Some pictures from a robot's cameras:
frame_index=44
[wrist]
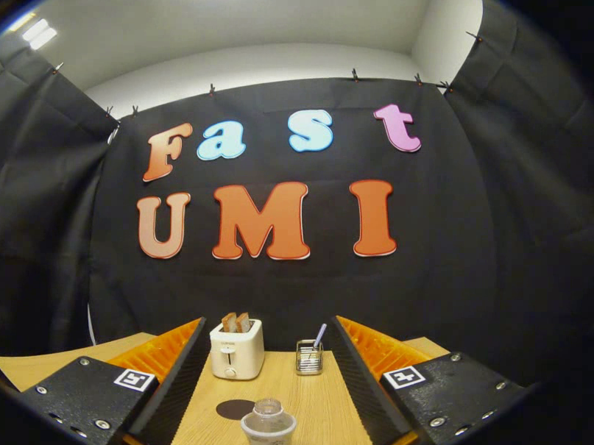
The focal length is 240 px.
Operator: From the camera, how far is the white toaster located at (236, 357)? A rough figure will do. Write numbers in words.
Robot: Forty-six centimetres.
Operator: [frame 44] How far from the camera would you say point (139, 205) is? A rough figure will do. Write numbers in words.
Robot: Eighty-eight centimetres.
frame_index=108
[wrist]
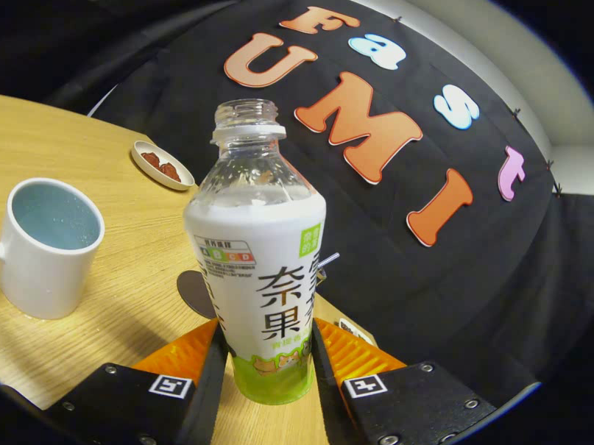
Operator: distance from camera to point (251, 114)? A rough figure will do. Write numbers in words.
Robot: Eight centimetres.
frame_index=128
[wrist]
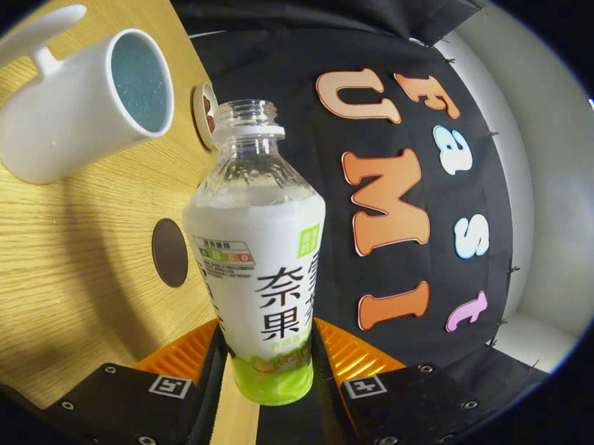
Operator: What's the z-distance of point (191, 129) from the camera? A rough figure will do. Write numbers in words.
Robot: Forty-one centimetres.
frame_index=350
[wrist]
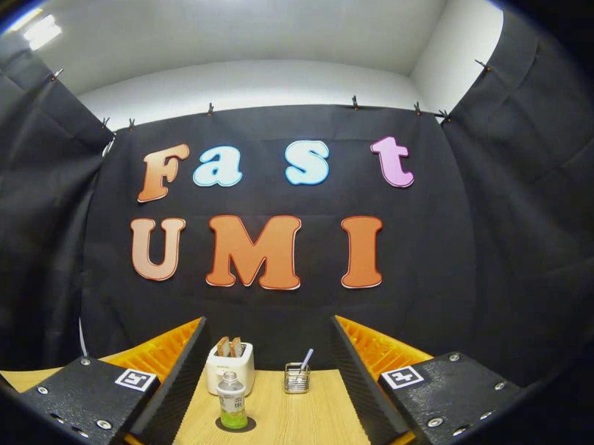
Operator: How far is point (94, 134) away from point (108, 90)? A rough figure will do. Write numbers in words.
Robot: One hundred eighty-five centimetres.
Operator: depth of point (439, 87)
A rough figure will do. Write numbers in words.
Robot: One hundred sixty-two centimetres.
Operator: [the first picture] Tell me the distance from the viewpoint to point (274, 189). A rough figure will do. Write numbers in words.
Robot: Eighty-two centimetres.
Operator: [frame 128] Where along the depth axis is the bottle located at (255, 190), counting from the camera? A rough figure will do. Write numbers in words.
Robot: Eight centimetres.
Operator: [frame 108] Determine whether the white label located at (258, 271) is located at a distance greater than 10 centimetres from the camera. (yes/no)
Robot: No.
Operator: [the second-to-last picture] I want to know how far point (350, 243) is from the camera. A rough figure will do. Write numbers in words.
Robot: Sixty-nine centimetres.
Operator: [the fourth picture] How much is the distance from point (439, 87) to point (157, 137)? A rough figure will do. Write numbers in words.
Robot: Two hundred thirty-seven centimetres.
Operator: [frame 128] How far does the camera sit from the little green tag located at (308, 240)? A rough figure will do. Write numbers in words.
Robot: Nine centimetres.
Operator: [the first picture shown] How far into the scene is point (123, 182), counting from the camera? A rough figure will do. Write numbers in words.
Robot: Ninety-four centimetres.
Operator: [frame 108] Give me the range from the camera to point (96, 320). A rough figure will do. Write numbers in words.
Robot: Thirteen centimetres.
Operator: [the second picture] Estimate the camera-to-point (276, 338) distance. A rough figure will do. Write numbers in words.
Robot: Ten centimetres.
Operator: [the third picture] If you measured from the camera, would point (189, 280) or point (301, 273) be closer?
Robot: Point (301, 273).
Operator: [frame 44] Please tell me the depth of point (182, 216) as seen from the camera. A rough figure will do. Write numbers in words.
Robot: Eighty-four centimetres.
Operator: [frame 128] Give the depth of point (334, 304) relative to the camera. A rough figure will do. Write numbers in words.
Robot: Sixty-eight centimetres.
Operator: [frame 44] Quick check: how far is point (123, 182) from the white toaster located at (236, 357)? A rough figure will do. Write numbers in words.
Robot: One hundred three centimetres.
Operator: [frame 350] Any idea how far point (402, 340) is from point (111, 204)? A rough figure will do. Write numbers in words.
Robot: One hundred forty-three centimetres.
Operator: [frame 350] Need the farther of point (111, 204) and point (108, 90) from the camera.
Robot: Point (108, 90).
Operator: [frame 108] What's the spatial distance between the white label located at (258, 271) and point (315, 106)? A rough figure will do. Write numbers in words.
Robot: Seventy centimetres.
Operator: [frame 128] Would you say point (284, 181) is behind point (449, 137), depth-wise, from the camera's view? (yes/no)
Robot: No.
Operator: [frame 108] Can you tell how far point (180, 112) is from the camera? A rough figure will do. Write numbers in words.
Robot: Sixty-five centimetres.
